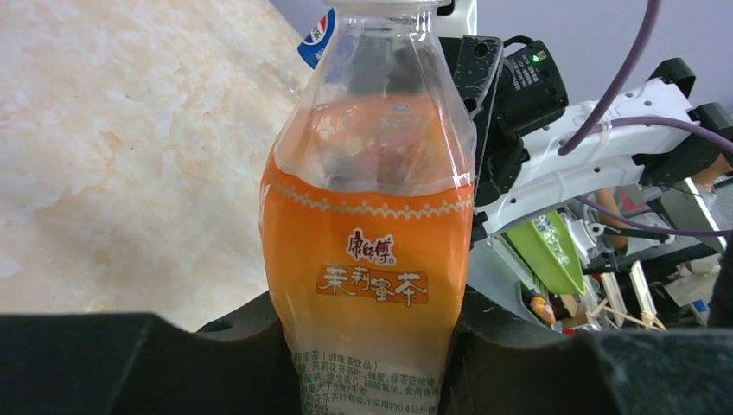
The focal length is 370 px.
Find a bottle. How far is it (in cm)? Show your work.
Pixel: (367, 183)
Endpoints: (260, 202), (472, 211)
Apparent span = √((472 − 260)² + (211 − 202)²) = 212 px
Real span ≈ 4.8 cm
Distance from the camera = focal length × real span / apparent span = 370 × 4.8 / 212 = 8.4 cm
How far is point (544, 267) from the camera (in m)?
0.99
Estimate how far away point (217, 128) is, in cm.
43.4
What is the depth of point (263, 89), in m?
0.53
